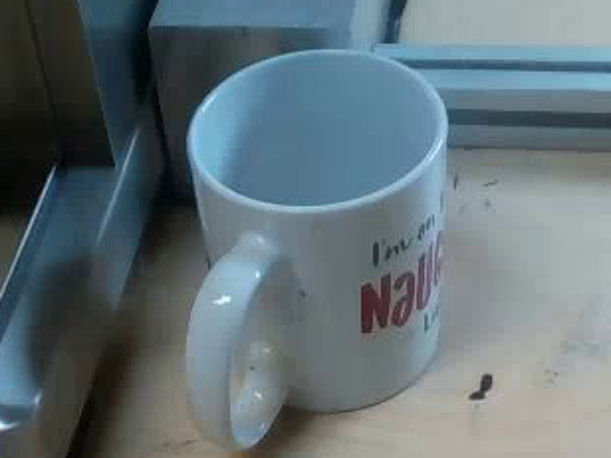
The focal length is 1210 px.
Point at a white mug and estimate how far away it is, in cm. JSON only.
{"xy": [334, 229], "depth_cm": 36.0}
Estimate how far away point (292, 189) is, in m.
0.432
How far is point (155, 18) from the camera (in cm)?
45.3
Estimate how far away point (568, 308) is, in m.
0.445
